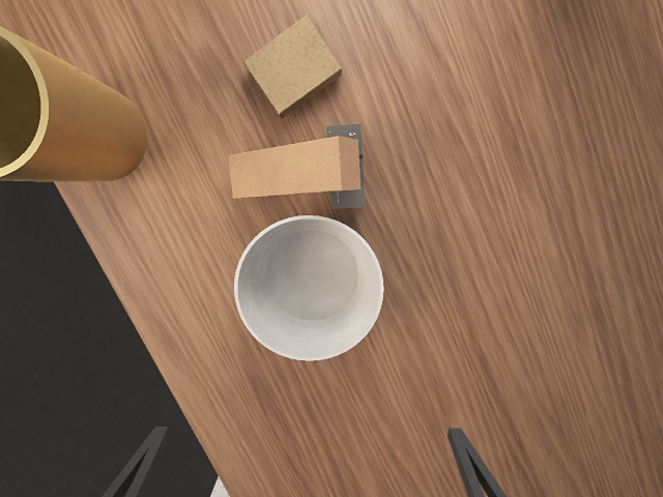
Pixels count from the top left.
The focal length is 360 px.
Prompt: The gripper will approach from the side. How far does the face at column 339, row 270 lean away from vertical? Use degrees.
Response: about 90 degrees

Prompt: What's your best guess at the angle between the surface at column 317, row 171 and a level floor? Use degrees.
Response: about 34 degrees

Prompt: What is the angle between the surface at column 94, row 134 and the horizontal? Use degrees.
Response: about 88 degrees

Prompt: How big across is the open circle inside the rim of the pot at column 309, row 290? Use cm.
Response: about 12.9 cm

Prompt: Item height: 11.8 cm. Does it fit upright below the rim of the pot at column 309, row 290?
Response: no

